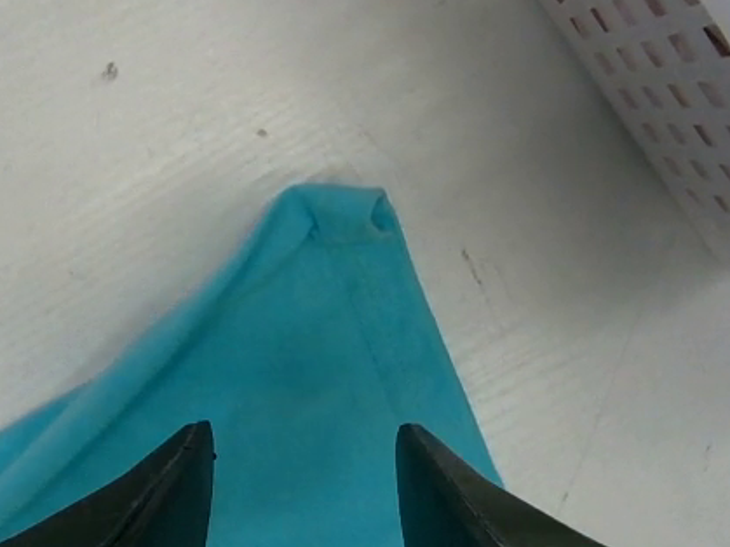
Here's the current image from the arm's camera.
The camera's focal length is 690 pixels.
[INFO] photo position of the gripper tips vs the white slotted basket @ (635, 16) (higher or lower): lower
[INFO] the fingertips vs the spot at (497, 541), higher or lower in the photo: higher
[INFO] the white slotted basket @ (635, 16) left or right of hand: right
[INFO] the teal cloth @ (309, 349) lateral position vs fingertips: 0.1 centimeters to the right
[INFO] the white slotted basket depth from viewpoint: 13.4 centimeters
